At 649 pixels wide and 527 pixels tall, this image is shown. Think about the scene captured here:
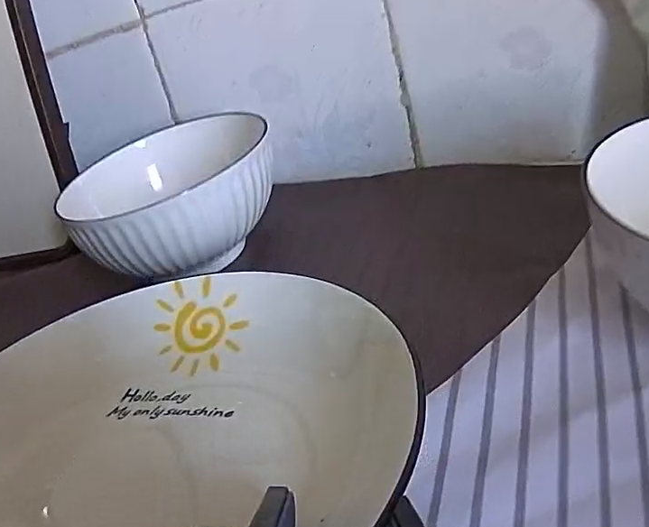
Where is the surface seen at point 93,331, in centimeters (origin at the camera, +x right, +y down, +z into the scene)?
(-8.4, 2.3, 23.4)

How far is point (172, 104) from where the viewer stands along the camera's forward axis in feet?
1.360

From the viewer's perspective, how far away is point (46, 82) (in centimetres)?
37.6

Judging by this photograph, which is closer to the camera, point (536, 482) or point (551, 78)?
point (536, 482)

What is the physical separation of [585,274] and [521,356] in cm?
5.7

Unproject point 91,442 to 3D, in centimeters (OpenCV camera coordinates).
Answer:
(-7.8, 5.8, 20.7)

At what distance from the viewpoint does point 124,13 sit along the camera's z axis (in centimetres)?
38.8

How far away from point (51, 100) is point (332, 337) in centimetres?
28.5

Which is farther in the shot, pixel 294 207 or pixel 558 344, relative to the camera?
pixel 294 207

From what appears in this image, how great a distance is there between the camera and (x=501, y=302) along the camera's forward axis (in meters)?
0.258

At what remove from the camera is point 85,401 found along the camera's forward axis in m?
0.221

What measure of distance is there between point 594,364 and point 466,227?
0.114m

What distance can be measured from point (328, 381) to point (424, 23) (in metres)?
0.240

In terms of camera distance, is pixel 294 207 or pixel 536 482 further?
pixel 294 207

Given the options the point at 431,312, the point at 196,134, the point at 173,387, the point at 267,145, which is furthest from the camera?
the point at 196,134

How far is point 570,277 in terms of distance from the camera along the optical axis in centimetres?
26.1

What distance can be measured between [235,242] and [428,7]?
0.539 feet

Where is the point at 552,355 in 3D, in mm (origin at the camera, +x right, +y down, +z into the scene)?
(80, 31, 224)

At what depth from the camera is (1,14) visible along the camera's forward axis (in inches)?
13.99

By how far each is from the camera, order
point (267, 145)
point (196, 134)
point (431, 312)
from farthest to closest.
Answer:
point (196, 134), point (267, 145), point (431, 312)

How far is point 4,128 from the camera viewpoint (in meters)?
0.389

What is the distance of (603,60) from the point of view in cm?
33.0

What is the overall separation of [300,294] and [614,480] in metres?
0.109
